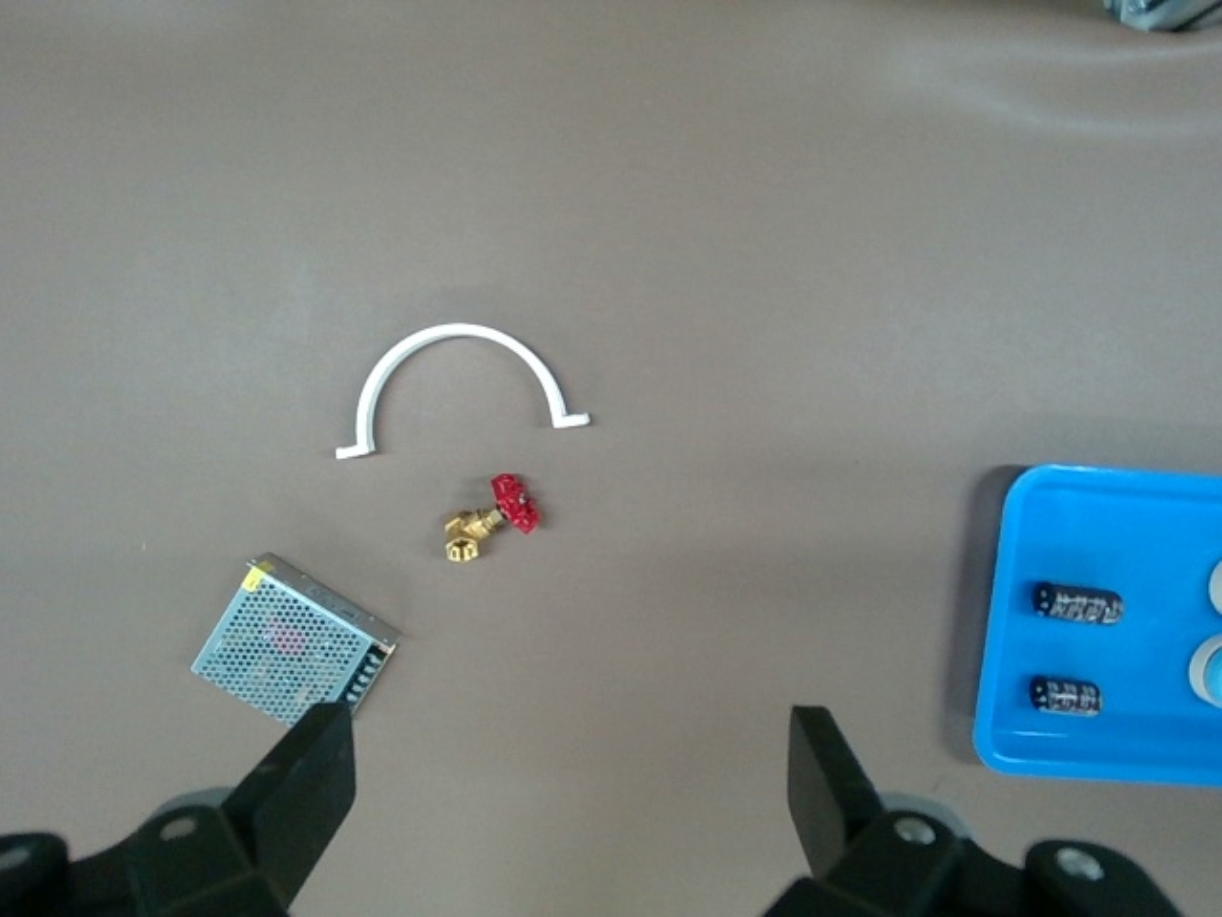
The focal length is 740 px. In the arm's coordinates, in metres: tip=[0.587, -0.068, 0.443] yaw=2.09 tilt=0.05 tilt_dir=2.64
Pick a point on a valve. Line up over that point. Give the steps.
Valve: at (516, 507)
Spot straight below the gripper: (582, 509)
Error right in the picture ≈ -0.050 m
Error up in the picture ≈ 0.008 m
Picture right, in the arm's axes = (cos(yaw), sin(yaw)) = (cos(2.09), sin(2.09)) = (-0.496, 0.868)
Picture up, in the arm's axes = (-sin(yaw), cos(yaw)) = (-0.868, -0.496)
Move = error right × picture right + error up × picture up = -0.050 × (-0.496, 0.868) + 0.008 × (-0.868, -0.496) = (0.018, -0.047) m
Goal = tip + move = (0.587, -0.068) + (0.018, -0.047) = (0.605, -0.115) m
Length of the move = √(0.018² + (-0.047)²) = 0.050 m
Lined up already (within 0.02 m)? 0.050 ≥ 0.02, so no
